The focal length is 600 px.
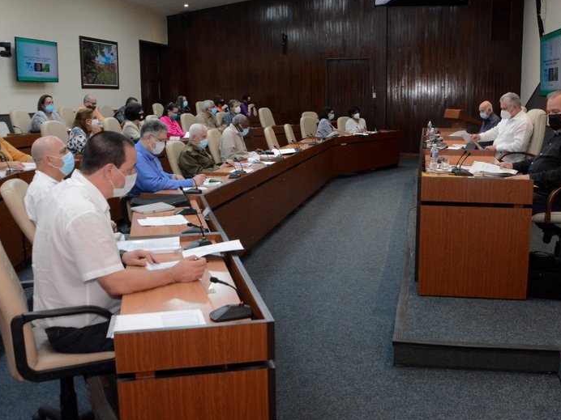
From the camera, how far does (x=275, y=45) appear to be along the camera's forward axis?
13.1 m

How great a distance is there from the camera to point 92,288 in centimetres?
205

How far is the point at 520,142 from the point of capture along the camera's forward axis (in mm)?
5762

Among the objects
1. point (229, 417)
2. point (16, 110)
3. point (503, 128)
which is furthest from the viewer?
point (16, 110)

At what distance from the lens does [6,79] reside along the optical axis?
8.77 m

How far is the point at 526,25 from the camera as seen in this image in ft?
37.0

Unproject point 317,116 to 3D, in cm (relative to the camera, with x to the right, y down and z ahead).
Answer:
(72, -183, 1166)

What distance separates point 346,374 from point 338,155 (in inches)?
261

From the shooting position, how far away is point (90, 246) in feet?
6.29

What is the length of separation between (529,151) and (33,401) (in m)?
5.05

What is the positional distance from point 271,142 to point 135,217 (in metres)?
4.78

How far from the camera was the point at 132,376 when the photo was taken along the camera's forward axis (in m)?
1.69

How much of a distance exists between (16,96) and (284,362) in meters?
7.60

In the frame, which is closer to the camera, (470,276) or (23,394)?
(23,394)

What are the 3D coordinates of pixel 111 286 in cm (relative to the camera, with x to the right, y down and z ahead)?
(-56, 25, 198)

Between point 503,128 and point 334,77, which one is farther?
point 334,77

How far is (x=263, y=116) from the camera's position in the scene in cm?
1149

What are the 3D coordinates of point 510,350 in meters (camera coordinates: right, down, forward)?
(1.10, 0.67, 2.84)

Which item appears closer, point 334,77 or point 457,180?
point 457,180

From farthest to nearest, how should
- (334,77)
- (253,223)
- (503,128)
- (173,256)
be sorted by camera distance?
(334,77) → (503,128) → (253,223) → (173,256)

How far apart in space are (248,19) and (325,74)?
2.15 meters

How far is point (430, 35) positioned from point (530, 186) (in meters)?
9.44

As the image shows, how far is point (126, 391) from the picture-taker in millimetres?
1645
